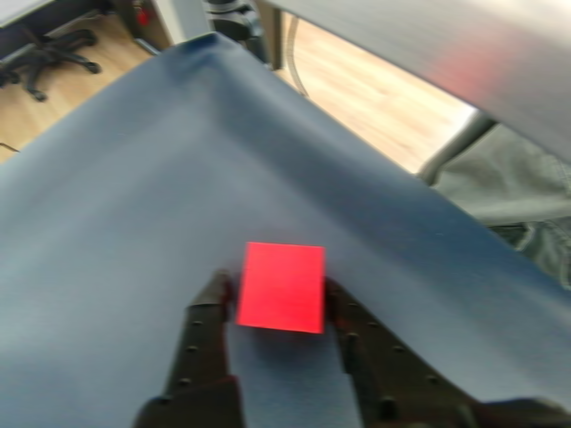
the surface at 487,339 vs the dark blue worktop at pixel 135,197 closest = the surface at 487,339
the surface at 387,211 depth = 15.2 centimeters
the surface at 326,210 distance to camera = 15.3 centimeters
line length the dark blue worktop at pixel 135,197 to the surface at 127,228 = 2.4 centimeters
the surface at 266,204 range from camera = 15.7 centimeters
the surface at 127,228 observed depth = 15.4 centimeters
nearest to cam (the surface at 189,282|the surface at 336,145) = the surface at 189,282
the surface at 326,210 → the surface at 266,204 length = 4.3 centimeters
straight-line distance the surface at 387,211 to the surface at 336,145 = 6.3 centimeters
